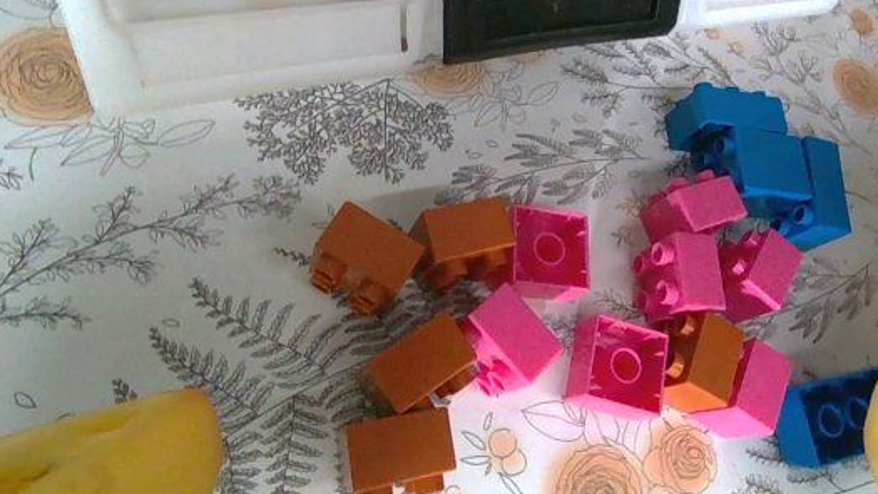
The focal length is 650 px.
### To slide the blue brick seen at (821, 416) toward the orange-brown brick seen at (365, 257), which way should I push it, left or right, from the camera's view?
left

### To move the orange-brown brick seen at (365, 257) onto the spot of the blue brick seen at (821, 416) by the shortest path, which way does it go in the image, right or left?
right

